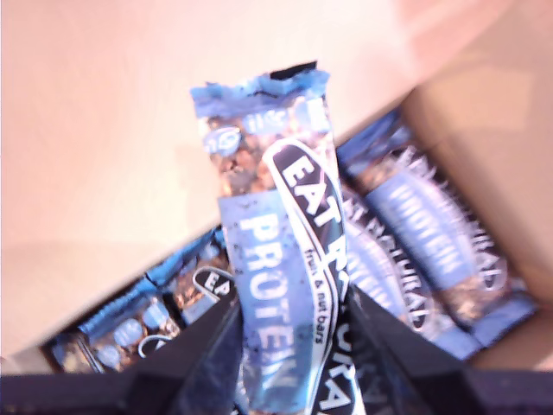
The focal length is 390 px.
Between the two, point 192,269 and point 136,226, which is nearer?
point 136,226

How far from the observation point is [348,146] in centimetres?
21.7

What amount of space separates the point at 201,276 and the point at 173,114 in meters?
0.088

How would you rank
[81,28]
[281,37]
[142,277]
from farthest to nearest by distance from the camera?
[142,277], [281,37], [81,28]

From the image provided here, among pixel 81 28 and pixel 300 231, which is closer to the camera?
pixel 300 231

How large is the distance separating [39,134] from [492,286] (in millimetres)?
223

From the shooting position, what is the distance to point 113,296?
0.646ft

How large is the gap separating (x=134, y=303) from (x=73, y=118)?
0.312ft

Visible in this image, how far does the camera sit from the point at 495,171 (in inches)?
7.22

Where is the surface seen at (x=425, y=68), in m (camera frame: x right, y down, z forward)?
(0.066, -0.067, 0.183)

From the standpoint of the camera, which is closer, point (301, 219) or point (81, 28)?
point (301, 219)

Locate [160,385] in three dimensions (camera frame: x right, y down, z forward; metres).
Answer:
(-0.020, 0.029, 0.066)

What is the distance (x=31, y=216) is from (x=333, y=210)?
0.410ft

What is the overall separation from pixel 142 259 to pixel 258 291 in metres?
0.088

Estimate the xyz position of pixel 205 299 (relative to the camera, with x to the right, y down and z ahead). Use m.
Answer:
(-0.041, 0.046, 0.207)

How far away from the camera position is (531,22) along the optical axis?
0.152 m

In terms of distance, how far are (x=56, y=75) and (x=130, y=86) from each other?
0.084 ft

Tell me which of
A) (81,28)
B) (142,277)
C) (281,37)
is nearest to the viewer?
(81,28)

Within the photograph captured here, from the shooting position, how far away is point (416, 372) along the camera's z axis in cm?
7.8

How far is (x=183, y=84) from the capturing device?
158 mm

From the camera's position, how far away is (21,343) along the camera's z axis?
172 mm

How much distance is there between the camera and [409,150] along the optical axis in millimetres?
212

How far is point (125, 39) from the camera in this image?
0.483ft
